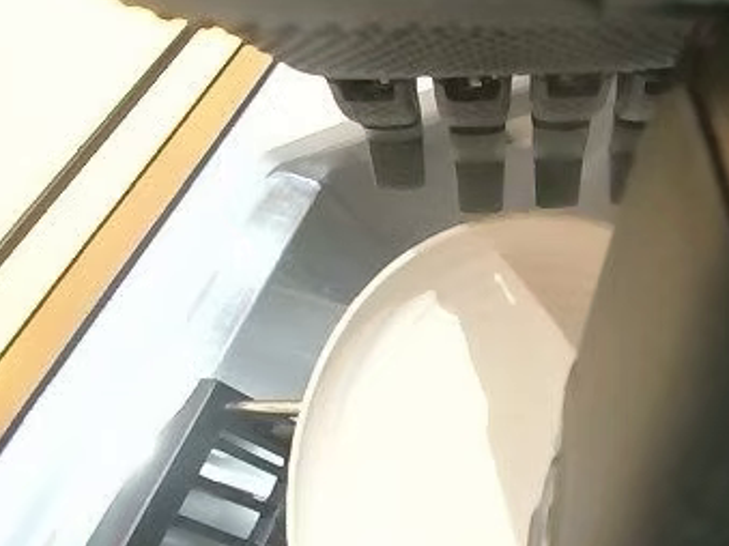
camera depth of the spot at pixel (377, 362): 0.239 m.
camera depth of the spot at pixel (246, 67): 0.609 m.
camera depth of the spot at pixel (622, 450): 0.064 m.
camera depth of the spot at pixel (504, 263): 0.200 m.
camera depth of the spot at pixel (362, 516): 0.235 m.
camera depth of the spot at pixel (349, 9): 0.065 m.
